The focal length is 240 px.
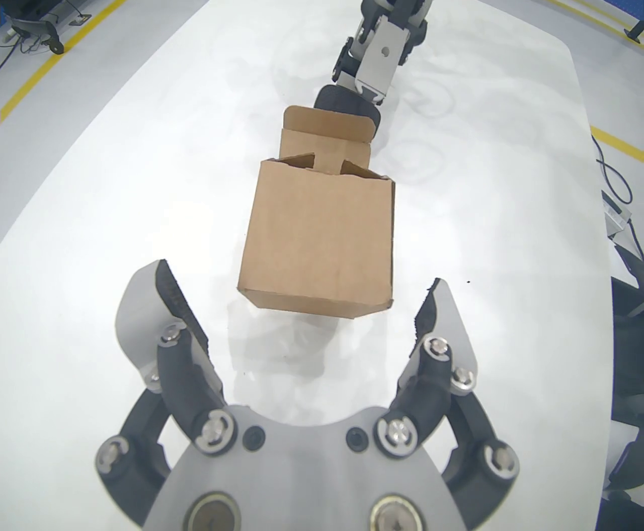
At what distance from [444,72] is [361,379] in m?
0.407

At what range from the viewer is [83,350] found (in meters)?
0.175

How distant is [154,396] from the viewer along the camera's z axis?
0.248 ft

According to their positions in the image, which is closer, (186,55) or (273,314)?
(273,314)

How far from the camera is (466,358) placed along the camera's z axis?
0.080 metres

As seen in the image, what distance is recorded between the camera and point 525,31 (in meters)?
0.379

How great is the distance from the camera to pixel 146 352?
7.3 cm

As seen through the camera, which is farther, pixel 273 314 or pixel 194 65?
pixel 194 65

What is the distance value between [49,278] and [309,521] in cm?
26.9

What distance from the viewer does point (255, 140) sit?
253 mm

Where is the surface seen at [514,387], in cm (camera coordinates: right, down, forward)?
(17.4, 9.9, 19.2)

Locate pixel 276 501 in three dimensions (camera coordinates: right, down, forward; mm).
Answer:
(-6, 48, 47)

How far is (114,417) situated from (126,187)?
199 millimetres

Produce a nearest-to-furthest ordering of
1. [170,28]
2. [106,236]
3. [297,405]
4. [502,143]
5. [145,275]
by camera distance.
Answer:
[145,275]
[297,405]
[106,236]
[502,143]
[170,28]

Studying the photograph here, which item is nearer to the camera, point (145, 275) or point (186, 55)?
point (145, 275)

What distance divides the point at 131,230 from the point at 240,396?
0.173 m

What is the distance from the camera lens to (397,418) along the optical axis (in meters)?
0.059

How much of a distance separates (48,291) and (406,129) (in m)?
0.388

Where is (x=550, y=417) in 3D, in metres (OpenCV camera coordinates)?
(0.205, 0.125, 0.184)

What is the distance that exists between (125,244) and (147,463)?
0.655 ft

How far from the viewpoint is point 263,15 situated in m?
0.324

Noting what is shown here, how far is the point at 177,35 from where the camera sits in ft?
0.987

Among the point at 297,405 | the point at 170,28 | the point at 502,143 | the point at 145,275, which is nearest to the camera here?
the point at 145,275
